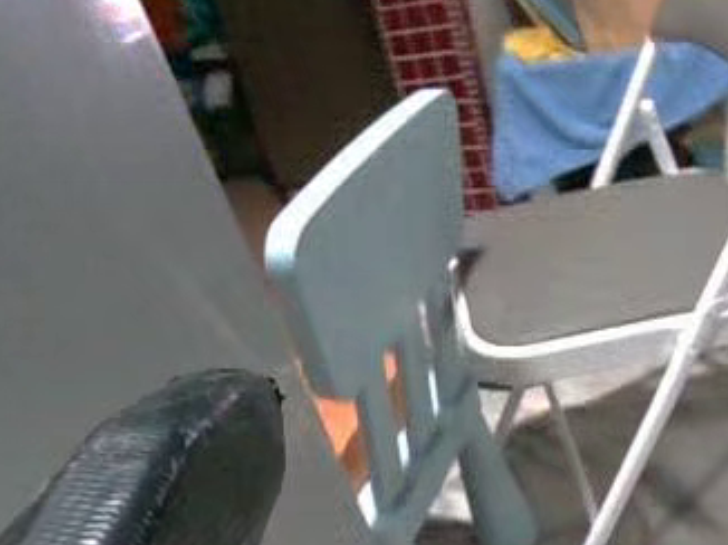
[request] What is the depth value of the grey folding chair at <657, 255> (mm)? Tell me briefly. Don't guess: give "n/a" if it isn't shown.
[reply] Close to 929 millimetres.
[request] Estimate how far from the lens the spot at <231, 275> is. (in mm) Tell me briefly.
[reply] 551 millimetres from the camera.
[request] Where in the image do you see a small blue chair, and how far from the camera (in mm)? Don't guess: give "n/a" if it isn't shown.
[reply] <400, 307>, 860 millimetres
